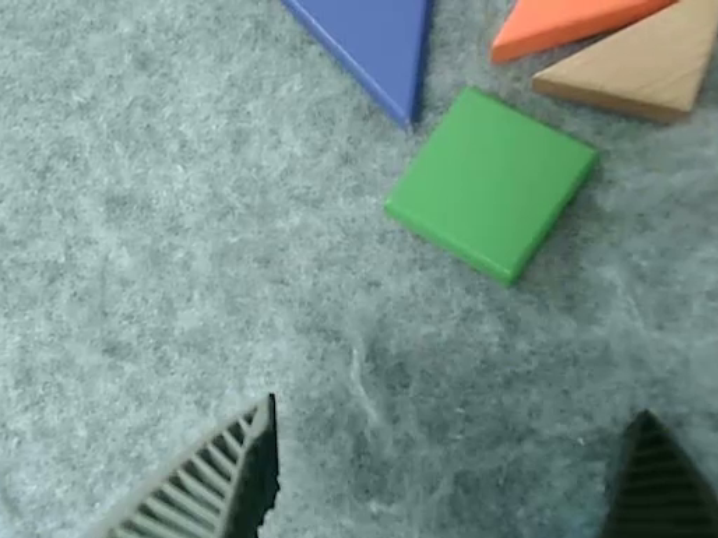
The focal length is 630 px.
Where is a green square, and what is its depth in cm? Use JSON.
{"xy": [486, 187], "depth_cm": 14.3}
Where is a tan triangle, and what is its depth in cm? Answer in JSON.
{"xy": [646, 70], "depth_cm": 14.0}
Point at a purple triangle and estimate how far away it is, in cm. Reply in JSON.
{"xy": [375, 35], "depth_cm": 15.7}
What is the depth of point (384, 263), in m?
0.156
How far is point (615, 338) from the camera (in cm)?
14.0
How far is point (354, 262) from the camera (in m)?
0.158
